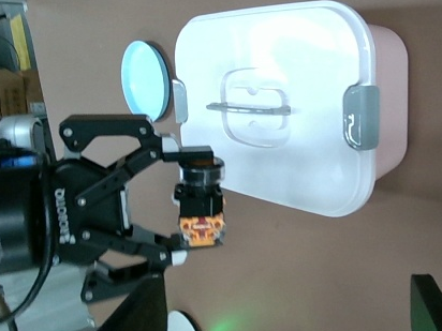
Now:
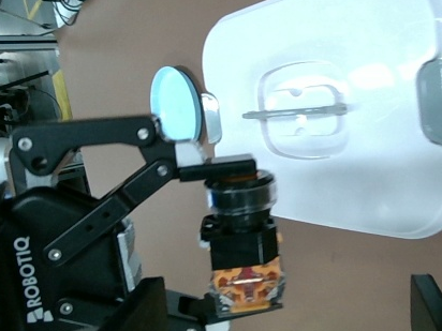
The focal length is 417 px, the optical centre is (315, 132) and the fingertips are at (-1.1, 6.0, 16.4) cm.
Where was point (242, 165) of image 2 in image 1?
[204, 154]
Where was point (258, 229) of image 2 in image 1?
[211, 195]
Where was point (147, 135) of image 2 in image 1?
[145, 132]
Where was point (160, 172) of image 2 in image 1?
[151, 155]
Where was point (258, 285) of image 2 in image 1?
[208, 230]
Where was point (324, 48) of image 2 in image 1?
[276, 60]
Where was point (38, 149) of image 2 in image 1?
[75, 136]
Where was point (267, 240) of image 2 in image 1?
[216, 202]
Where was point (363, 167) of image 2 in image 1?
[298, 159]
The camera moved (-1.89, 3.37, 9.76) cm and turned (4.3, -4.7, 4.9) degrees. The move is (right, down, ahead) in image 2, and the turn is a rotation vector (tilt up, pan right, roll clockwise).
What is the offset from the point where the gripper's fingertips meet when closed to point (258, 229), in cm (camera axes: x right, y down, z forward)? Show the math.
Match in image 1: (211, 195)
Lens distortion: small
Without the rotation = (211, 195) rotated by (-4.3, 4.7, -4.9) degrees = (252, 233)
Disparity in x = 252 - 258 = -6 px, too small to triangulate
Depth ≈ 19.7 cm
Right of the camera = (x - centre x) * depth / focal length = (258 - 315) * 19.7 / 417 = -2.7 cm
Down from the camera = (y - centre y) * depth / focal length = (229 - 132) * 19.7 / 417 = 4.6 cm
Offset = (right, down, depth) - fingertips = (-2.7, 4.6, 19.7) - (-1.1, 6.0, 16.4) = (-1.6, -1.4, 3.3) cm
Would closing now pinch that exact spot? no
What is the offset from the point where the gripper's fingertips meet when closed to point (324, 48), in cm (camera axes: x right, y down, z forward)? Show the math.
Match in image 1: (276, 60)
Lens distortion: small
Without the rotation = (276, 60) rotated by (-4.3, 4.7, -4.9) degrees = (306, 94)
Disparity in y = 94 - 48 = 46 px
Pixels from centre = 94 - 132 = -38 px
Depth = (focal length * move down - pixels from centre * move ahead) / disparity = (417 * 3.37 - (-38) * 9.76) / 46 = (1405.29 - (-370.88)) / 46 = 1776.17 / 46 = 38.6 cm
Right of the camera = (x - centre x) * depth / focal length = (324 - 315) * 38.6 / 417 = 0.8 cm
Down from the camera = (y - centre y) * depth / focal length = (48 - 132) * 38.6 / 417 = -7.8 cm
Offset = (right, down, depth) - fingertips = (0.8, -7.8, 38.6) - (-1.1, 6.0, 16.4) = (1.9, -13.8, 22.2) cm
Would closing now pinch that exact spot? no
